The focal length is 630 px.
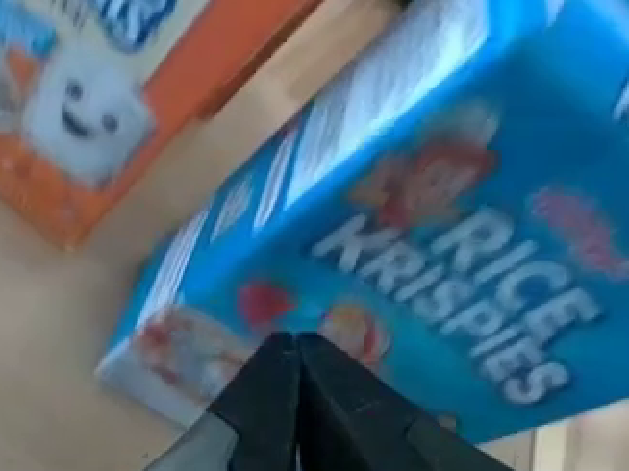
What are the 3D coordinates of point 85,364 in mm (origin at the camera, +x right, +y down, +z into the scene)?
(-58, 32, 150)

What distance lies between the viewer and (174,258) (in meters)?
0.15

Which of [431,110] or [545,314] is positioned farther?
[545,314]

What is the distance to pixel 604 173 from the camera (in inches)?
3.61

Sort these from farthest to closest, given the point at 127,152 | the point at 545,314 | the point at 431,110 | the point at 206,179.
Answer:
1. the point at 206,179
2. the point at 127,152
3. the point at 545,314
4. the point at 431,110

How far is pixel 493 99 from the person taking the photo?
87 mm

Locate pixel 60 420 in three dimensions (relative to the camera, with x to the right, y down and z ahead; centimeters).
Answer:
(-5.9, 4.3, 13.9)

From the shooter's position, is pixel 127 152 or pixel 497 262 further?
pixel 127 152

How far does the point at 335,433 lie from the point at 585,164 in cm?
5.1

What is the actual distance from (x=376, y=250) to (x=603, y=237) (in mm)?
34

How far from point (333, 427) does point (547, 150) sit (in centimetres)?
4.8

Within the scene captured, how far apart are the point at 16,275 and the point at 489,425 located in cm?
11.6

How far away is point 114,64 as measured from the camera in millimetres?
119

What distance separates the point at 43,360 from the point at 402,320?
8.6cm

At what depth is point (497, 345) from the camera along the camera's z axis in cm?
11.8

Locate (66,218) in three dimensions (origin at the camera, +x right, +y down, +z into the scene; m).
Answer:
(-0.062, -0.004, 0.151)

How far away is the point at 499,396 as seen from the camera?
0.417 ft

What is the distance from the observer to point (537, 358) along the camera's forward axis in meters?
0.12

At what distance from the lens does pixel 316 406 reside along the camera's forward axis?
8.3 cm

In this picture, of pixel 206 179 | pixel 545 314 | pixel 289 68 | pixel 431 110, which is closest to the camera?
pixel 431 110

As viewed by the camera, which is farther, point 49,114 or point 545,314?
point 49,114

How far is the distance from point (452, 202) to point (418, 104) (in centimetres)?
1.7

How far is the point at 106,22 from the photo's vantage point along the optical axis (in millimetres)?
114
